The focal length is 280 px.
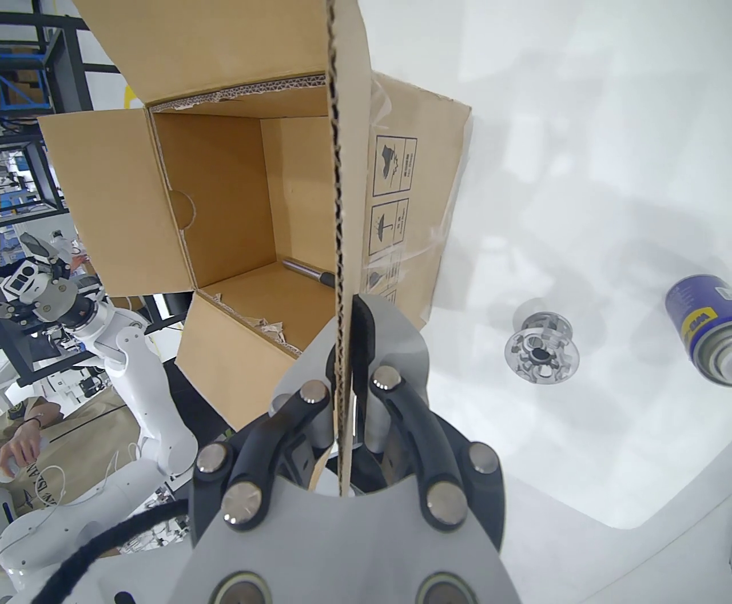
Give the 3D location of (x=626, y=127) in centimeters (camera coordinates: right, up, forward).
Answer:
(21.1, 13.5, 18.1)

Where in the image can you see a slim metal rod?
[307, 267]

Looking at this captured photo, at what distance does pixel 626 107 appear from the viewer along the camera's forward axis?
17.6 centimetres

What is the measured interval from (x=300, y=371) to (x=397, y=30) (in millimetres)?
339

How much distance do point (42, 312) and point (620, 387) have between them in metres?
0.747

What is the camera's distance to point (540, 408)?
0.308 m

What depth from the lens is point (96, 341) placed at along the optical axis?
490mm

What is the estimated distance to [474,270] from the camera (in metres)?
0.301

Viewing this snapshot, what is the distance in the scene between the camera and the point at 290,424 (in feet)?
0.244

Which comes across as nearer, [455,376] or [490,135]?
[490,135]

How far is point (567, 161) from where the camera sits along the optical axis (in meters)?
0.212

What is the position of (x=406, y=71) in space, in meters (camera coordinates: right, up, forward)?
(0.059, 0.236, 0.260)

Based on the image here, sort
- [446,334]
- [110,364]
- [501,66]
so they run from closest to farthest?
1. [501,66]
2. [446,334]
3. [110,364]

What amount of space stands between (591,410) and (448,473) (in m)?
0.319

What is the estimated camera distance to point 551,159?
219 mm

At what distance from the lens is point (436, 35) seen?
0.231 metres

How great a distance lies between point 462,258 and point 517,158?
11.0 centimetres

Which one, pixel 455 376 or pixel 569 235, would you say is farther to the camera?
pixel 455 376
